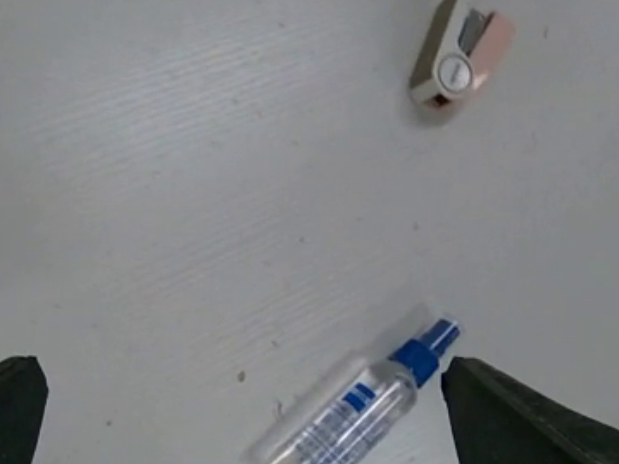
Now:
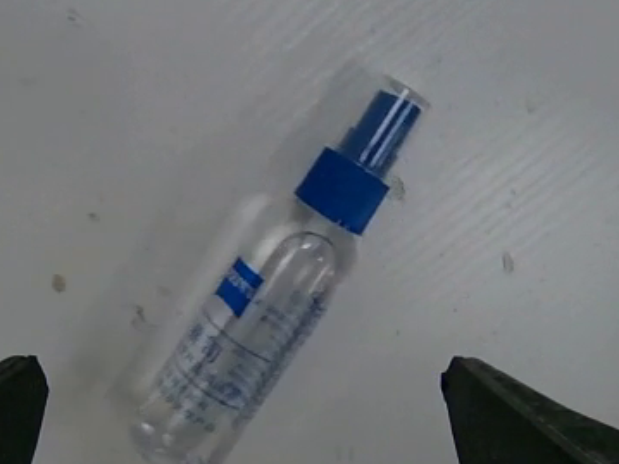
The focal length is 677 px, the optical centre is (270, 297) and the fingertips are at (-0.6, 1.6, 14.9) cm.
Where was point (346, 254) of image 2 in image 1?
[413, 395]
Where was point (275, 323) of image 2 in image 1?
[358, 430]
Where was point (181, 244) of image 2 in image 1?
[315, 372]
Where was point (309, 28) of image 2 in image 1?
[407, 281]
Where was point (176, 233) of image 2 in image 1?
[314, 366]
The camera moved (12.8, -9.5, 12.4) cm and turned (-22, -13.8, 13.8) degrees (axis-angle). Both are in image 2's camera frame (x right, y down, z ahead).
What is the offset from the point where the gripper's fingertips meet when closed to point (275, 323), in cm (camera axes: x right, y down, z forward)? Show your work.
Match in image 1: (358, 430)
Lens distortion: small
With the camera's turn undone = (358, 430) rotated by (22, 13.8, -13.8) degrees = (533, 120)
Shift in x = 533 - 275 = 258 px
Pixels from centre = 533 - 270 = 263 px
Depth = (focal length · move right - pixels from centre · move ahead) / shift = (677 · 12.8 - 263 · 12.4) / 258 = (8665.6 - 3261.2) / 258 = 5404.4 / 258 = 20.9 cm
Right of the camera = (x - centre x) · depth / focal length = (275 - 270) · 20.9 / 677 = 0.2 cm
Down from the camera = (y - centre y) · depth / focal length = (323 - 297) · 20.9 / 677 = 0.8 cm
Offset = (right, down, depth) - fingertips = (0.2, 0.8, 20.9) - (-0.6, 1.6, 14.9) = (0.8, -0.8, 6.0) cm
Would the fingertips close on that exact spot? no
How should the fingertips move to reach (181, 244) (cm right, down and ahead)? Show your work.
Match in image 1: (315, 372)
Lens distortion: small
With the camera's turn undone = (315, 372) rotated by (22, 13.8, -13.8) degrees = (475, 70)
Shift in x = 475 - 181 = 294 px
Pixels from centre = 475 - 270 = 205 px
Depth = (focal length · move right - pixels from centre · move ahead) / shift = (677 · 12.8 - 205 · 12.4) / 294 = (8665.6 - 2542) / 294 = 6123.6 / 294 = 20.8 cm
Right of the camera = (x - centre x) · depth / focal length = (181 - 270) · 20.8 / 677 = -2.7 cm
Down from the camera = (y - centre y) · depth / focal length = (244 - 297) · 20.8 / 677 = -1.6 cm
Offset = (right, down, depth) - fingertips = (-2.7, -1.6, 20.8) - (-0.6, 1.6, 14.9) = (-2.1, -3.2, 5.9) cm
Would the fingertips close on that exact spot? no
